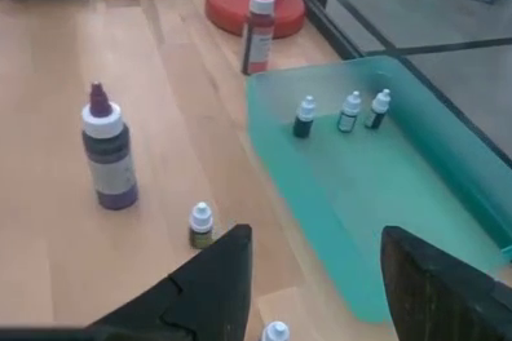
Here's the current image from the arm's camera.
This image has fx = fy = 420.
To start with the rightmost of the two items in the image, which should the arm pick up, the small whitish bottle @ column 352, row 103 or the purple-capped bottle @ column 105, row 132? the small whitish bottle
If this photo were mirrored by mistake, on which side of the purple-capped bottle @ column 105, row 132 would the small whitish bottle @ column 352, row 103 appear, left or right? left
